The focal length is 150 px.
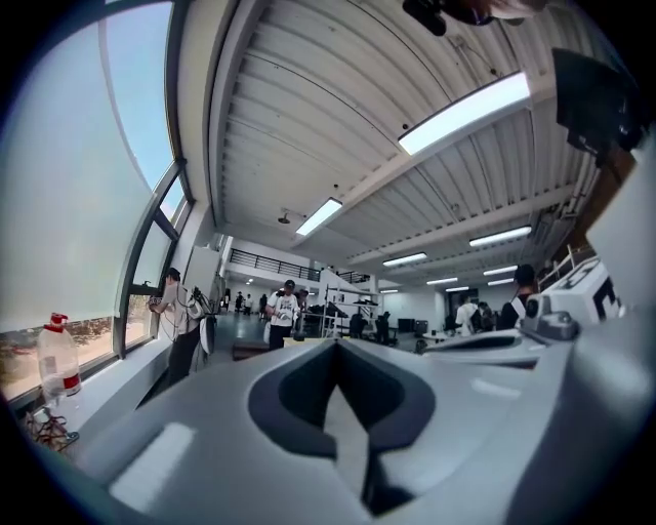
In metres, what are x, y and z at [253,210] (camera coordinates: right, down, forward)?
(-1.522, -1.019, 2.728)

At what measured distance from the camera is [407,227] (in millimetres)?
2819

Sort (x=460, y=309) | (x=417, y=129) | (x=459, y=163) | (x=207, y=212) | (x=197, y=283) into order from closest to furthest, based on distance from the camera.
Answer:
1. (x=417, y=129)
2. (x=459, y=163)
3. (x=197, y=283)
4. (x=207, y=212)
5. (x=460, y=309)

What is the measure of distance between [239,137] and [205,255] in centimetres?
168.0

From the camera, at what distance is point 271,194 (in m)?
2.273

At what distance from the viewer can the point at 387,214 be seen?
8.385 feet

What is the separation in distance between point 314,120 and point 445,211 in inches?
94.03

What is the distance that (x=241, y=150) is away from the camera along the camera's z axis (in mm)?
1469

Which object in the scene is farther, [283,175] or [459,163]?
[283,175]

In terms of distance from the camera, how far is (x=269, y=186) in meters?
2.091

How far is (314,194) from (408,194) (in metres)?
1.402

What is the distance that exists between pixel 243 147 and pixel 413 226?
9.924 feet

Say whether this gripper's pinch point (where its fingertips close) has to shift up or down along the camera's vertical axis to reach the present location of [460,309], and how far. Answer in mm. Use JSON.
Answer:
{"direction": "down", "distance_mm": 929}

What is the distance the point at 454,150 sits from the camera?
119.4 cm

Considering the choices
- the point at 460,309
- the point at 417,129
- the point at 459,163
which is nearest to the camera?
the point at 417,129

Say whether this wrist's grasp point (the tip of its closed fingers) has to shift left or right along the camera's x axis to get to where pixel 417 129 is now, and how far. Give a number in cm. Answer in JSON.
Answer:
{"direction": "right", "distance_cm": 64.7}

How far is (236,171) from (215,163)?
384 mm

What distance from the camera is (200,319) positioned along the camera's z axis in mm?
1373

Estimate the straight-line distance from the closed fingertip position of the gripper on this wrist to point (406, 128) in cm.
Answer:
182.9

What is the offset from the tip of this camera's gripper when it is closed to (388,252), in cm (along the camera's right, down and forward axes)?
(140.4, -31.1, 359.4)

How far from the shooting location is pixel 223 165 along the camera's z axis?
1663 millimetres

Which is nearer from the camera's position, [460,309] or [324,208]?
[324,208]

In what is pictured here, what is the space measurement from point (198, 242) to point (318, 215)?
2.046m

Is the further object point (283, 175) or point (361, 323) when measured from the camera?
point (361, 323)

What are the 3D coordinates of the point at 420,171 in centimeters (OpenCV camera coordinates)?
(109.4, -113.2, 159.5)

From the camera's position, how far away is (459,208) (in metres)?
2.048

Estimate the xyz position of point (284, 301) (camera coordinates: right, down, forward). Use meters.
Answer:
(-0.775, 0.633, 2.410)
